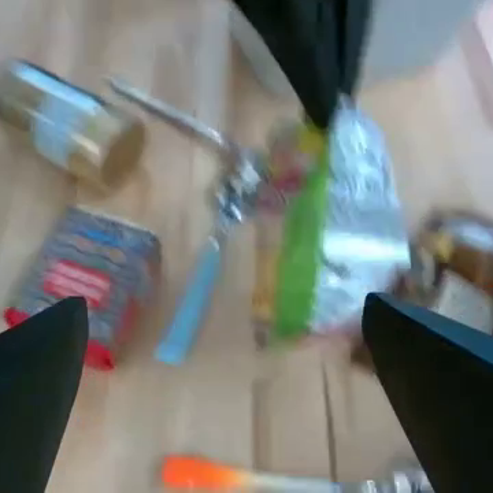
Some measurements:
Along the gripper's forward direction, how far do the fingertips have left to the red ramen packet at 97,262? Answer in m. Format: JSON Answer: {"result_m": 0.144}
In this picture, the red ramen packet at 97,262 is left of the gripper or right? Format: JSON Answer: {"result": "left"}
